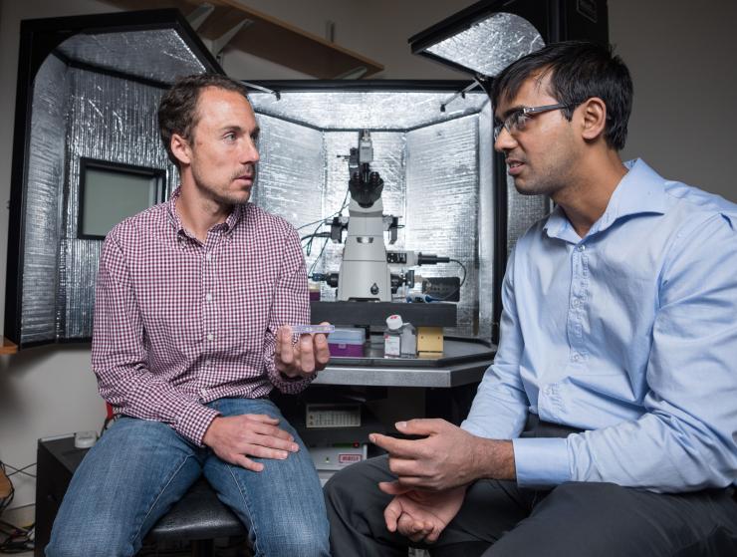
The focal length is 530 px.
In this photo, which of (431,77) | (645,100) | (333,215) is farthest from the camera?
(431,77)

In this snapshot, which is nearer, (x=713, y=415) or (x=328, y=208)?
(x=713, y=415)

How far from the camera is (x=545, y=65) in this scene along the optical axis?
0.97 meters

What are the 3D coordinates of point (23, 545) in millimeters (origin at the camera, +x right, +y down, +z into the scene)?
(-1118, 865, 1732)

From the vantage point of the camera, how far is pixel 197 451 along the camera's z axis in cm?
102

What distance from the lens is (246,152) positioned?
118 cm

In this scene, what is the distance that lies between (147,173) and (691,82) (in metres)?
1.88

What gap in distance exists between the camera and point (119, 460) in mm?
907

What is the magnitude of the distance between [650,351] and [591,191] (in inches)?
12.0

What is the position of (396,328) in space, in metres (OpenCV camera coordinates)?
(0.07, 0.13, 1.39)

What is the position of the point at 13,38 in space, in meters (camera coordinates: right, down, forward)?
(-1.21, -0.82, 1.82)

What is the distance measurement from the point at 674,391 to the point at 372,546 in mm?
528

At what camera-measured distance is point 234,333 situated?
1.12m

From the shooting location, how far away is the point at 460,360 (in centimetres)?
141

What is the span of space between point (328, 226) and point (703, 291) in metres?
1.57

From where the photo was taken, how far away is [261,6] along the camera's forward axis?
2420mm

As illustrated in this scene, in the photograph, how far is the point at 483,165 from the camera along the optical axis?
1928 mm

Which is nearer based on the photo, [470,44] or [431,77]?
[470,44]

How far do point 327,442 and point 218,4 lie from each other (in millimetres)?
1593

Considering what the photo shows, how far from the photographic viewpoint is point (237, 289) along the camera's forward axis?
1144 mm

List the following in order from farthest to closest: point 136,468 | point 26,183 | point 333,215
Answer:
1. point 333,215
2. point 26,183
3. point 136,468

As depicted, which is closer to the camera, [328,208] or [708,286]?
[708,286]

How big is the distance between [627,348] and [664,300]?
0.09m
